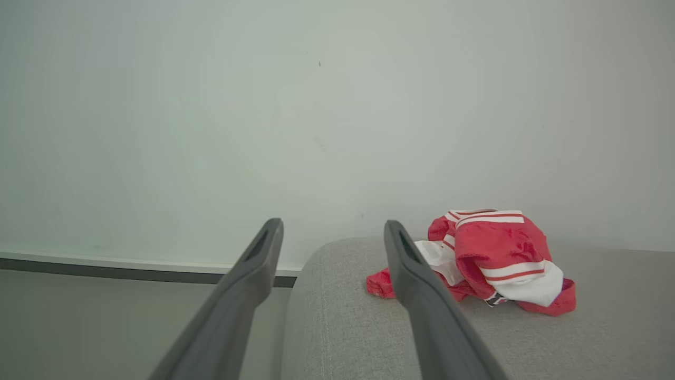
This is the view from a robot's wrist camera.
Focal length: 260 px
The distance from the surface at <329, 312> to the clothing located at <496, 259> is 19 cm.
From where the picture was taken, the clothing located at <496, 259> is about 23 cm away.
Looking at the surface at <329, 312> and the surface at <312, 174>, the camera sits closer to the surface at <329, 312>.
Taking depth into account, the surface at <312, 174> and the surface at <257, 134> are 15 cm apart.
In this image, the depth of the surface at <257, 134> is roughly 57 cm.
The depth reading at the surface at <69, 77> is 48 cm.
